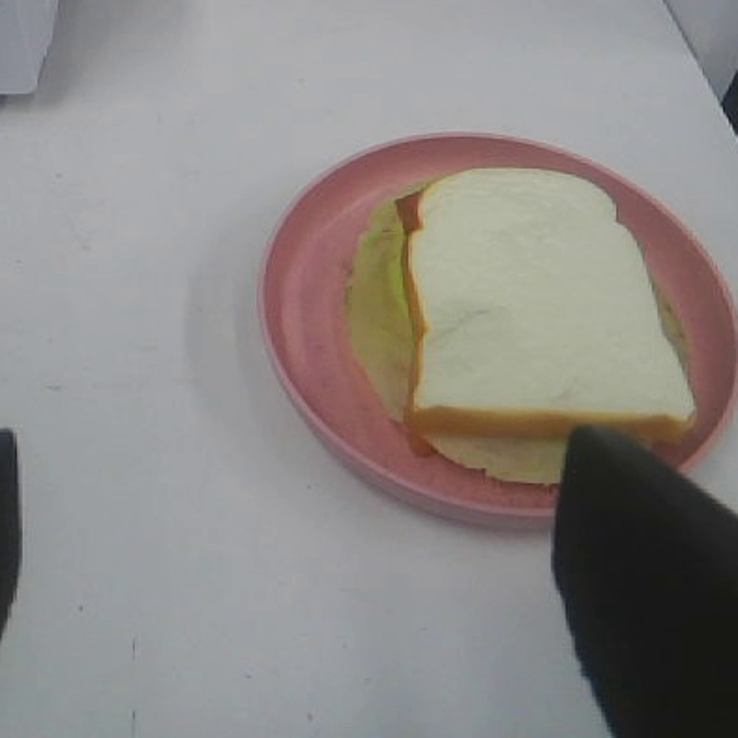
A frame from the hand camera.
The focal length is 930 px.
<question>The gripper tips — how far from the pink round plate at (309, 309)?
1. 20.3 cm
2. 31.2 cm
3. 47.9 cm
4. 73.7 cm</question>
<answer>2. 31.2 cm</answer>
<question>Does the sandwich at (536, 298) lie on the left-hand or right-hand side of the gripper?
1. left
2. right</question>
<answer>2. right</answer>
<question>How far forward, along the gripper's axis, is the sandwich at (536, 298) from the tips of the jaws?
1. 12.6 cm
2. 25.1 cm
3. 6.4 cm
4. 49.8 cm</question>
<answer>2. 25.1 cm</answer>
